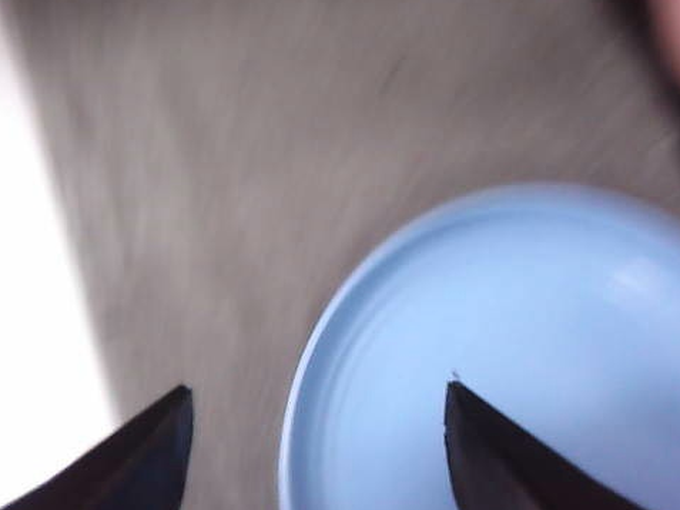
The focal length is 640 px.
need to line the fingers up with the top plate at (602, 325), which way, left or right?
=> right
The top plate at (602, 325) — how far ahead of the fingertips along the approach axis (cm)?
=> The top plate at (602, 325): 11.8 cm.
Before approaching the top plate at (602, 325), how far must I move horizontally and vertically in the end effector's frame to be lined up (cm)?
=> The gripper should go 10.9 cm to the right and 4.5 cm down.
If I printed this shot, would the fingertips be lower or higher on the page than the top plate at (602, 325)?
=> The fingertips are lower in the shot.
